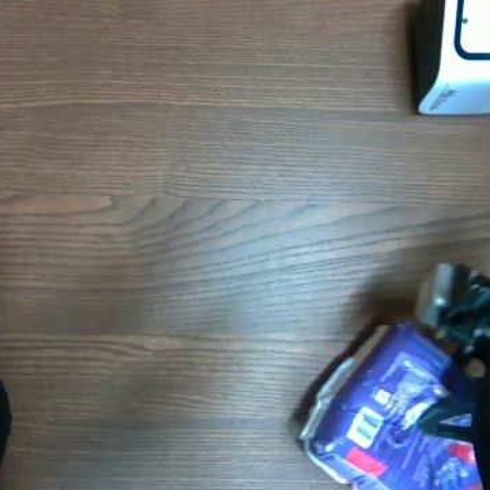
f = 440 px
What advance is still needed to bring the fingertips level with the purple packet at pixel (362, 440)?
16.1 centimetres

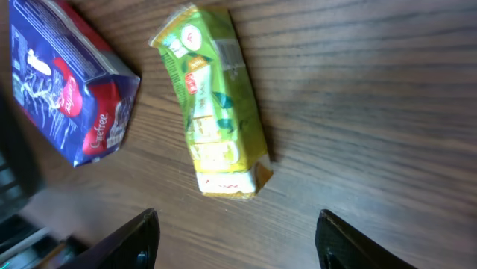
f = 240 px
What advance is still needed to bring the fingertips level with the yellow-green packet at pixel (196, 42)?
8.9 centimetres

